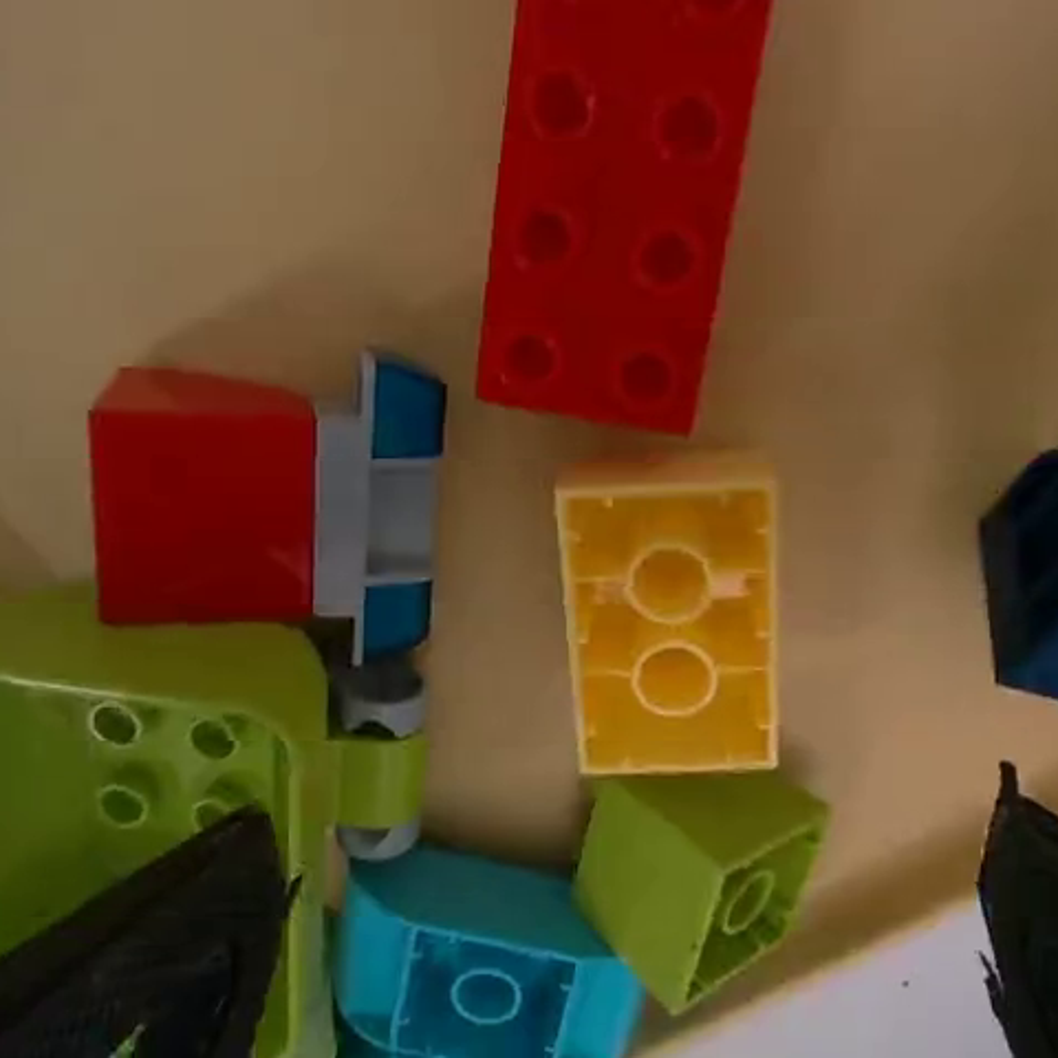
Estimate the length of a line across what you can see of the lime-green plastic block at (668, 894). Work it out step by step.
True size ≈ 4.2 cm
Endpoints: (578, 898), (803, 890)
Size in pixels = √((803 − 578)² + (898 − 890)²) = 225 px
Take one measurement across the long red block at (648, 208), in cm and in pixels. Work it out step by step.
True size ≈ 3.2 cm
Endpoints: (497, 189), (733, 219)
Size in pixels = √((733 − 497)² + (219 − 189)²) = 238 px
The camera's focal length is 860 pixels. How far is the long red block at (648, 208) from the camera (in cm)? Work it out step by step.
Depth = focal length × true size / size in pixels = 860 × 3.2 / 238 = 11.6 cm
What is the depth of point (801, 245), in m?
0.135
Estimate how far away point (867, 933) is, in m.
0.171
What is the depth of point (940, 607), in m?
0.153
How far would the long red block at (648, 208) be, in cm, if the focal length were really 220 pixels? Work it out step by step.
Depth = focal length × true size / size in pixels = 220 × 3.2 / 238 = 3.0 cm
